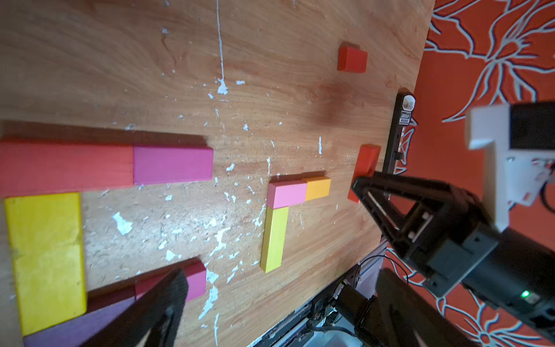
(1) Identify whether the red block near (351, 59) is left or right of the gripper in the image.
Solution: right
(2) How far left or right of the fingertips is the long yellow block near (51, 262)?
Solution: left: 14.8 centimeters
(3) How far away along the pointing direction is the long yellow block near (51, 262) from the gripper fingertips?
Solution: approx. 2.4 centimeters
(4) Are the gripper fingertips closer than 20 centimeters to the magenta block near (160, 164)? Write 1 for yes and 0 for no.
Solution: 1
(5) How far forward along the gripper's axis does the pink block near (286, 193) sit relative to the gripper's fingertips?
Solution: approx. 15.4 centimeters
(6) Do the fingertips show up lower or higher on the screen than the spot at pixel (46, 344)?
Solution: higher
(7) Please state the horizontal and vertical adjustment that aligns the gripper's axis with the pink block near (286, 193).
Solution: right: 0.8 centimeters / down: 5.6 centimeters
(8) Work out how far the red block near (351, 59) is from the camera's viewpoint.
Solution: approx. 28.7 centimeters
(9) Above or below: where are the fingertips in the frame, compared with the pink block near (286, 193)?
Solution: below
